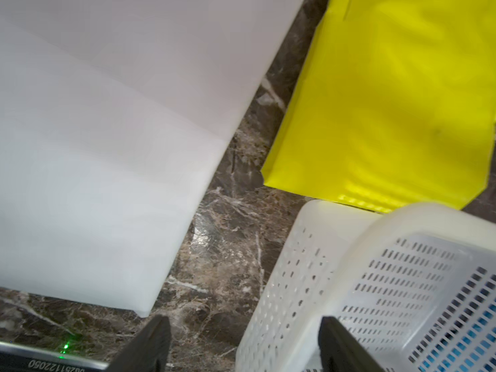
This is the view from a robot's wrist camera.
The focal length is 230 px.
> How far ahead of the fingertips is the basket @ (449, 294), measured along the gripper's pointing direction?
roughly 6.0 inches
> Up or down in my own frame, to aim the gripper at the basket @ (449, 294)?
down
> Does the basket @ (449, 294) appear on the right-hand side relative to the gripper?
yes
